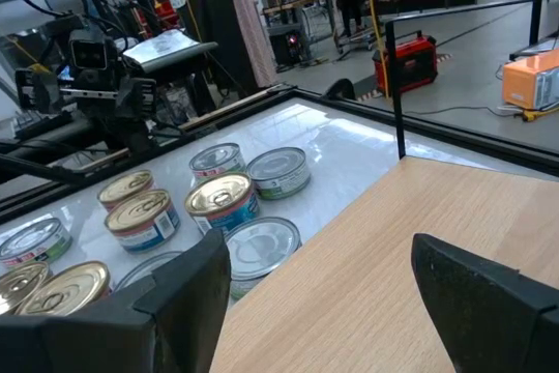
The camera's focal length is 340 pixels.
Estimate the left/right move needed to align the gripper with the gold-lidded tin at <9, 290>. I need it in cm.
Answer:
Left by 31.0cm
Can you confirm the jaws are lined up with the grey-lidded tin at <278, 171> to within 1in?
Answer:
No
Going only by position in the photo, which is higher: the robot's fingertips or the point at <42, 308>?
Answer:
The robot's fingertips
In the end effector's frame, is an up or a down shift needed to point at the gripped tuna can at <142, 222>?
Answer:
Down
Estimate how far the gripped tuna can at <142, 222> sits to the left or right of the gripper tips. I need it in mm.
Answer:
Left by 190mm
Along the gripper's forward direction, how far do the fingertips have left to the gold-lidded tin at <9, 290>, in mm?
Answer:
192mm
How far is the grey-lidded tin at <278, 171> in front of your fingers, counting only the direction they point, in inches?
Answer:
12.4in
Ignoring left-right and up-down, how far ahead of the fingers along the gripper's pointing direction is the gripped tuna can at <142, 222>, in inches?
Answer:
10.3in
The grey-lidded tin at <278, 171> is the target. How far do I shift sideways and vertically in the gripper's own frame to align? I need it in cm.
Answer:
Left by 2.9cm, then down by 7.5cm
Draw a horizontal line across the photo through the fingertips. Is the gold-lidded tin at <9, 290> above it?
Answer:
No
